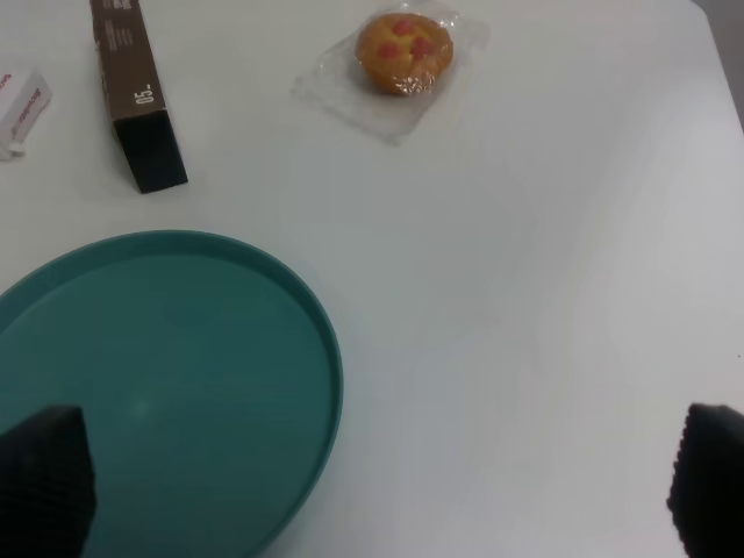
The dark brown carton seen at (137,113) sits 38 cm from the gripper's fingertips.
